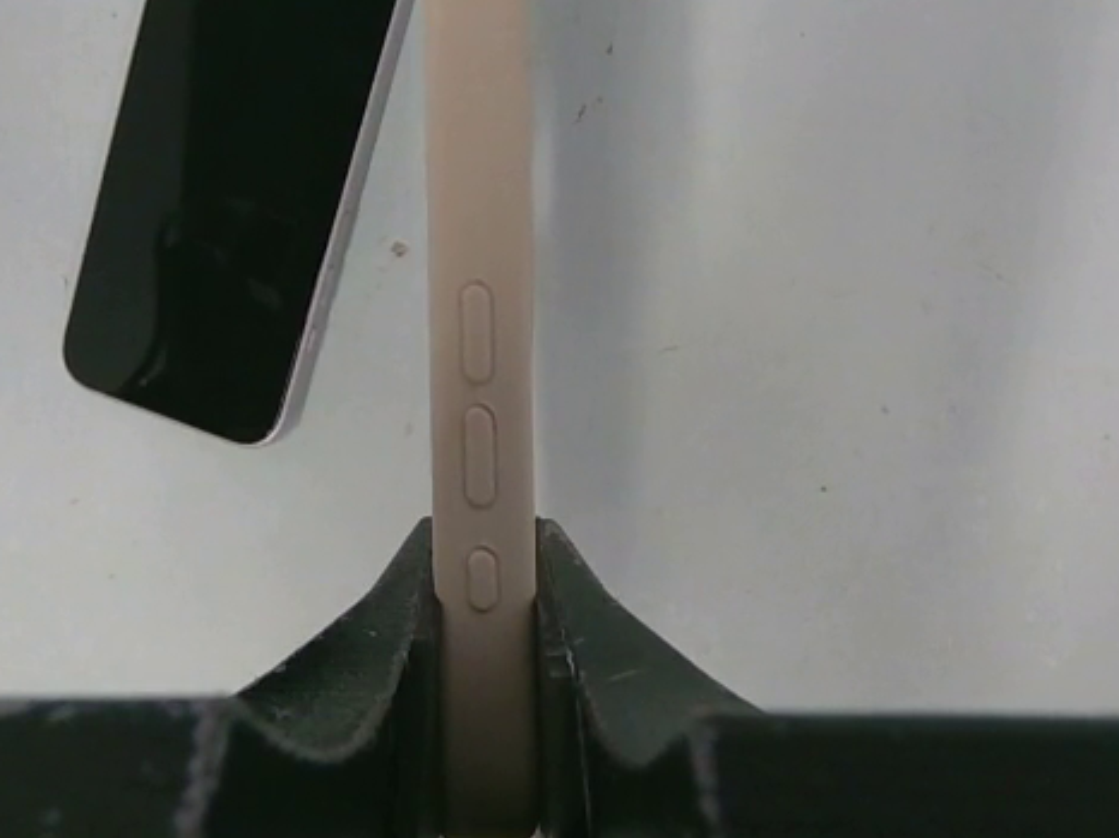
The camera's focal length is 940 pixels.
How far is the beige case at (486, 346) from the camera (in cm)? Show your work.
True span ≈ 1.2 cm
Endpoints: (434, 348), (530, 346)
Apparent span = √((530 - 434)² + (348 - 346)²) = 96 px
Distance from the camera = focal length × true span / apparent span = 940 × 1.2 / 96 = 11.8 cm
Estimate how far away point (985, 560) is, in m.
0.213
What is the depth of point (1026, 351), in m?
0.207
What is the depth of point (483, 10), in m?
0.115
